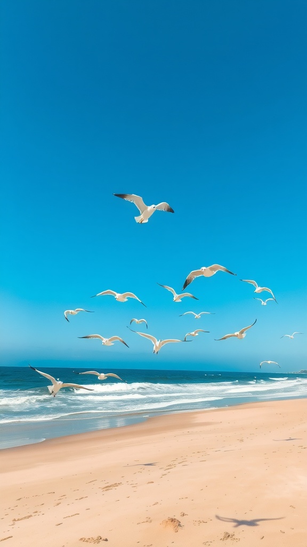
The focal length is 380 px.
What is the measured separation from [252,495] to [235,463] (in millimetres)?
2281

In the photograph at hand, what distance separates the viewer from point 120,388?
151ft

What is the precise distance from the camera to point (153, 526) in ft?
16.8

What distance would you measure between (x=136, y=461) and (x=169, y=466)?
1484 millimetres

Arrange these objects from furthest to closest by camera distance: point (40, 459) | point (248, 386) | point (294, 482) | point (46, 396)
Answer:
point (248, 386) > point (46, 396) > point (40, 459) > point (294, 482)

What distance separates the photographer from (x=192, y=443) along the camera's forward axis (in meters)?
12.3

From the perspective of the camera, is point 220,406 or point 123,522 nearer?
point 123,522

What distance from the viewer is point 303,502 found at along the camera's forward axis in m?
5.60

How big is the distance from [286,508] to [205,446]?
6.45 meters

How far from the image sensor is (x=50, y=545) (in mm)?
5121

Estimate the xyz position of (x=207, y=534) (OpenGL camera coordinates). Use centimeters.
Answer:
(68, -329, -476)

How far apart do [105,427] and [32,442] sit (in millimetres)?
4152

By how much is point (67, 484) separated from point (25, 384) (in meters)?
43.1

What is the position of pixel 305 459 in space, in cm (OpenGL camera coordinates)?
(326, -399, -811)

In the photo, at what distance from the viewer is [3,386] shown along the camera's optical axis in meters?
45.7

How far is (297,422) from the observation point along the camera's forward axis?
50.5 ft

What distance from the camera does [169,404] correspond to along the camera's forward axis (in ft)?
91.7

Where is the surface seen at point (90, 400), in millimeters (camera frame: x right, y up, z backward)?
(-5134, -10378, -30953)

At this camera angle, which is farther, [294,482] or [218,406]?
[218,406]

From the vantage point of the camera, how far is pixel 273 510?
538 cm

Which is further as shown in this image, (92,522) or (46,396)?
(46,396)

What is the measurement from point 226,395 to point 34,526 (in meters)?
34.4

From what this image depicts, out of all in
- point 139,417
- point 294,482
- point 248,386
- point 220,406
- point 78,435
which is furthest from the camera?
point 248,386
